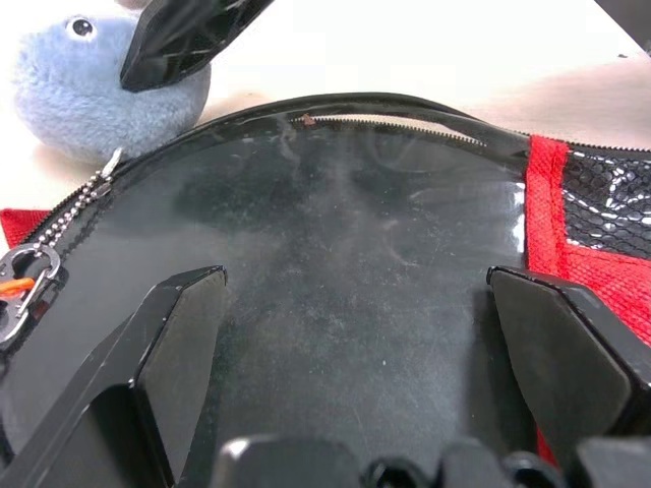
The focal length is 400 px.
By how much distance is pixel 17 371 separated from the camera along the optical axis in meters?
0.105

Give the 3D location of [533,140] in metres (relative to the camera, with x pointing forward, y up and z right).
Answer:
(0.127, 0.034, 0.067)

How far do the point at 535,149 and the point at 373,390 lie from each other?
9.2 centimetres

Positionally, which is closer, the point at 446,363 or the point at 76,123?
the point at 446,363

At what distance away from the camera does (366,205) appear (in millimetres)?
129

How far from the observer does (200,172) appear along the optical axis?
14.7 centimetres

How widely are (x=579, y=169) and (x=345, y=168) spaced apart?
0.245 ft

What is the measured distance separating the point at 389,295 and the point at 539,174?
2.55 inches

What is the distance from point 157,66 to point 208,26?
25 mm

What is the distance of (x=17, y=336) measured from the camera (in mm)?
114

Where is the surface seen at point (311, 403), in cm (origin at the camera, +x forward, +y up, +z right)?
(9.3, -3.7, -0.3)

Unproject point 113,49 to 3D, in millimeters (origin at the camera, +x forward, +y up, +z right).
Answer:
(141, 71, -75)

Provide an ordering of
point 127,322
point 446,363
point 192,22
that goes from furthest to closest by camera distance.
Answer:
point 192,22
point 446,363
point 127,322

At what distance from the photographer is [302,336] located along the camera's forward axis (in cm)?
10.4

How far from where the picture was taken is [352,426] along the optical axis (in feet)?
0.295

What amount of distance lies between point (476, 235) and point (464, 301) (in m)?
0.022

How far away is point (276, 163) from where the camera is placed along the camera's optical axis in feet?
0.478

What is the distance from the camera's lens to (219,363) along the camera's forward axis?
0.334 feet

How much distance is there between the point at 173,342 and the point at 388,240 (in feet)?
0.232

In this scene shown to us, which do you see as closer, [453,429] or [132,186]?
[453,429]

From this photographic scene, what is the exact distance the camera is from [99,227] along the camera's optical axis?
0.440ft

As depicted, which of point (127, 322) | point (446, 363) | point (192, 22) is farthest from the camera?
point (192, 22)
